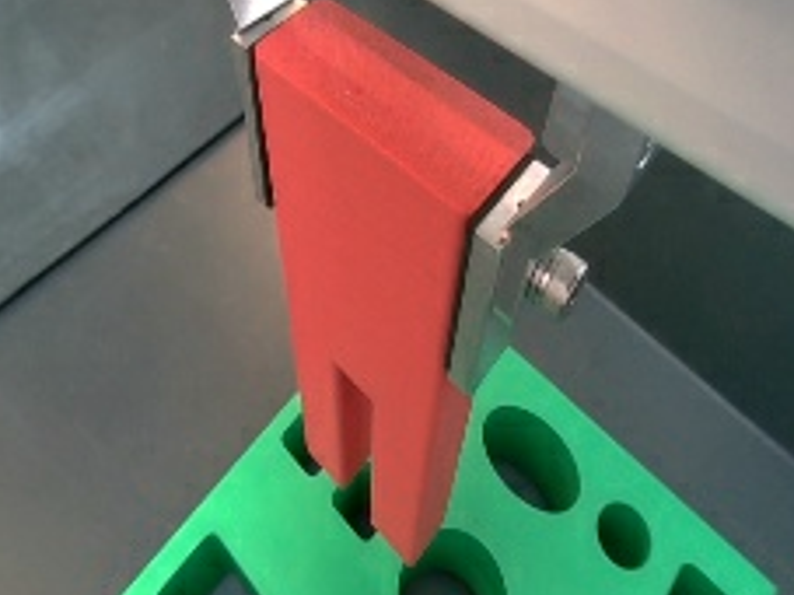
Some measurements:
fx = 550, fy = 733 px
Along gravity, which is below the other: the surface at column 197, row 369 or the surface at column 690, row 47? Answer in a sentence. It's the surface at column 197, row 369.
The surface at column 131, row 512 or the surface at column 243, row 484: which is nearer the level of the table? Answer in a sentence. It's the surface at column 131, row 512.
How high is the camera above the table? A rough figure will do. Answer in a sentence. It's 32cm up.
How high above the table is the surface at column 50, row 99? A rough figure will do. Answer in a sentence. Its height is 6cm.
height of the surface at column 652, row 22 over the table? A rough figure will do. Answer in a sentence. It's 28cm up.
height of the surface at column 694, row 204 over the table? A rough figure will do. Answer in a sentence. Its height is 8cm.
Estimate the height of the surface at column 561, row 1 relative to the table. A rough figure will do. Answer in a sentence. It's 28cm up.
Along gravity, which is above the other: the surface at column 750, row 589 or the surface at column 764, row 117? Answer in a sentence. The surface at column 764, row 117 is higher.
